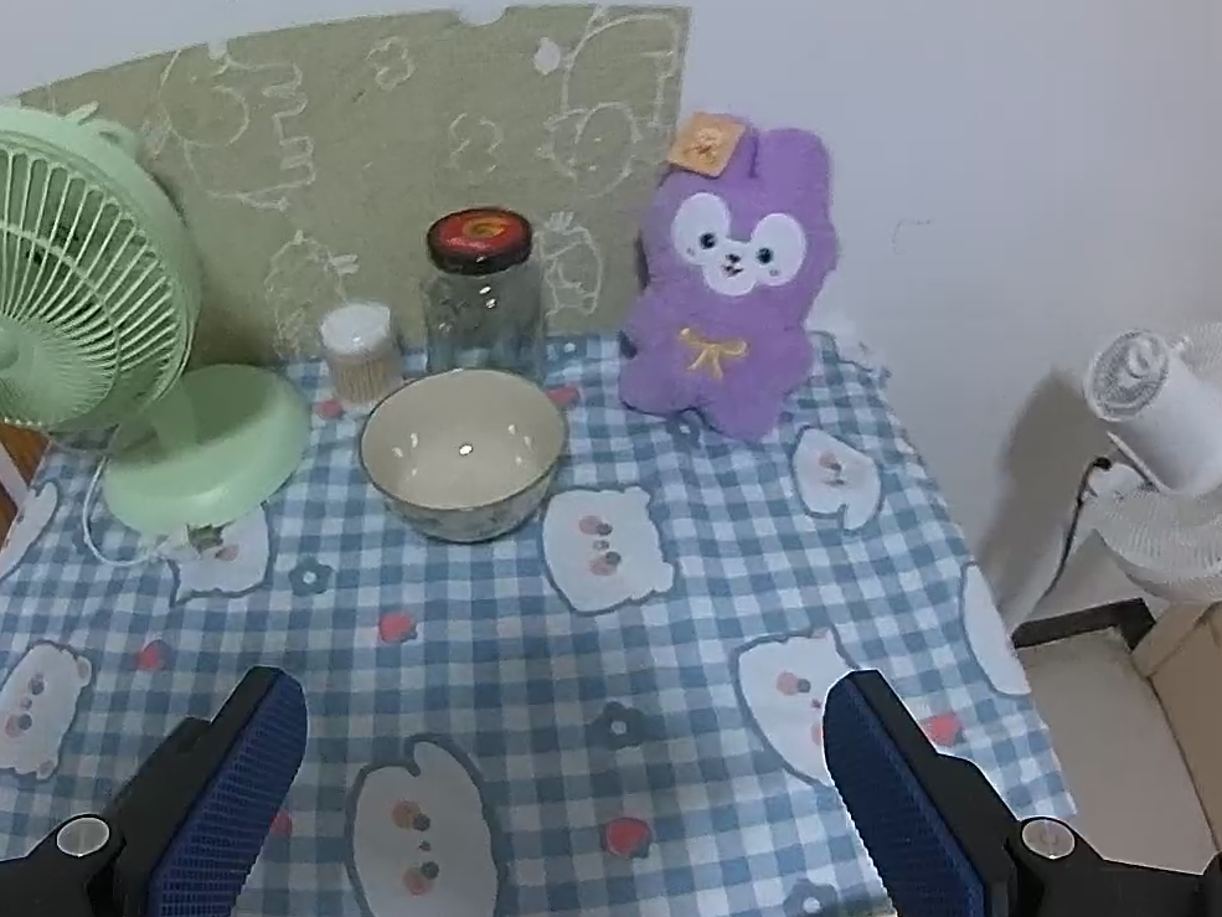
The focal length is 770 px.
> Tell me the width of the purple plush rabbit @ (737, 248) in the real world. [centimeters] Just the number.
12.1
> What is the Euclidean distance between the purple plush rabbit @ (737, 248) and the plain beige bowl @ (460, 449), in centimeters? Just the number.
22.8
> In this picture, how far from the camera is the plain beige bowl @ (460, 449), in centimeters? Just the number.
50.1
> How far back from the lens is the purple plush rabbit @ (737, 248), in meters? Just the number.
0.486
